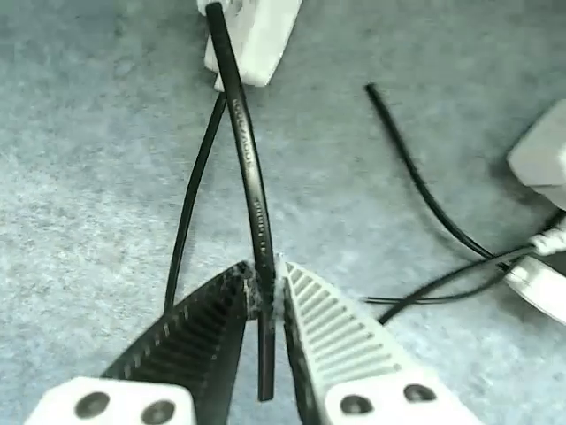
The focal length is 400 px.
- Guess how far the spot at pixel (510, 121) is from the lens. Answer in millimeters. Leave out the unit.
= 206
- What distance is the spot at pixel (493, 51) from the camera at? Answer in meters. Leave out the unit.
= 0.20
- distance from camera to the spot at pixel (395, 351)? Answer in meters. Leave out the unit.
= 0.09
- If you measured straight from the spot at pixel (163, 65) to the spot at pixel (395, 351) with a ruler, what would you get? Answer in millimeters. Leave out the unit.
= 155
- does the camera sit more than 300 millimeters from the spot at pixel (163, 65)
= no
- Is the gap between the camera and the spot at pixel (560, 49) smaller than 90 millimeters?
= no
